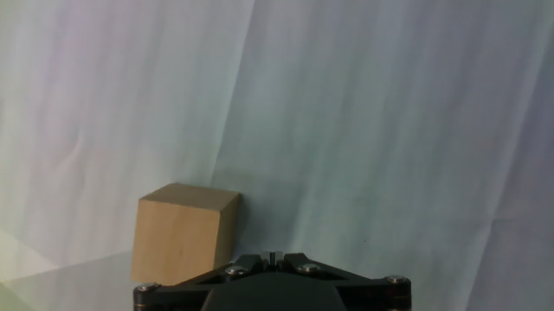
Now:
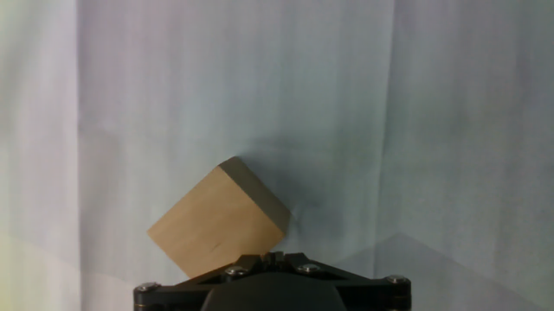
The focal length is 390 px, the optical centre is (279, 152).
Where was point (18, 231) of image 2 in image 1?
out of view
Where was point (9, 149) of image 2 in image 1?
out of view
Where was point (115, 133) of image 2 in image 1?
out of view
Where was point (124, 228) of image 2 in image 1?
out of view
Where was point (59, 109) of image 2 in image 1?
out of view
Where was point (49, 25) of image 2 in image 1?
out of view
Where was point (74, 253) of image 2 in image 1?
out of view
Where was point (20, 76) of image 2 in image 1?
out of view
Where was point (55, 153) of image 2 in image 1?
out of view
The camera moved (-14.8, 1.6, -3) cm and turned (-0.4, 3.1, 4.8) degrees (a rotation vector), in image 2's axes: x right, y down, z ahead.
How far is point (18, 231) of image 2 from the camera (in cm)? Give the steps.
Same point in image 1: out of view, so can't triangulate
Depth ≈ 34.7 cm
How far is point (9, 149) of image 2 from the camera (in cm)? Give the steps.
Same point in image 1: out of view, so can't triangulate
Depth ≈ 33.7 cm
